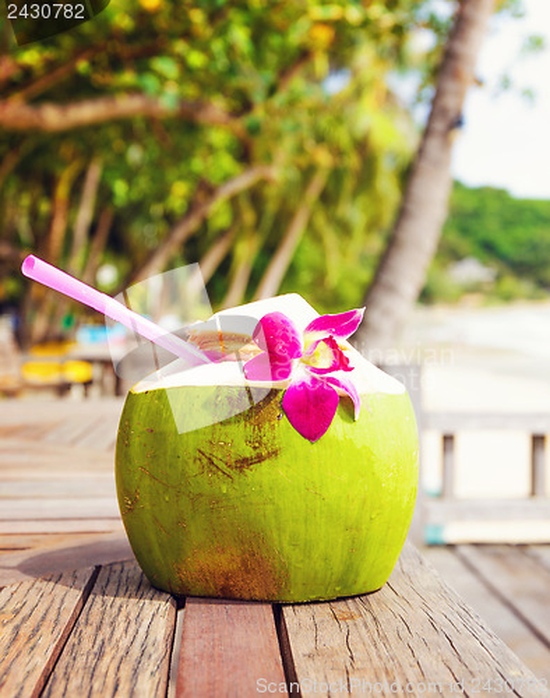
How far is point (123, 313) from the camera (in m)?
0.525
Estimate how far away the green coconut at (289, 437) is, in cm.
52.2
